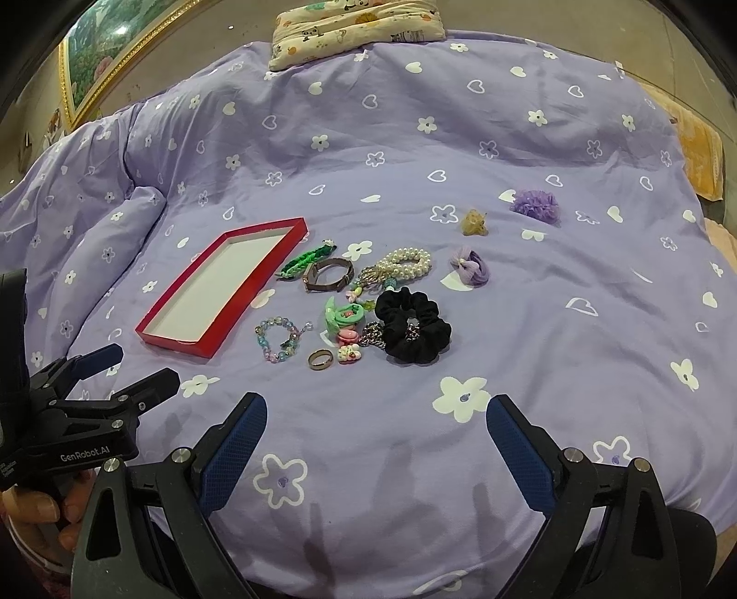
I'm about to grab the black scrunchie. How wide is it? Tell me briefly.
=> The black scrunchie is roughly 5.2 centimeters across.
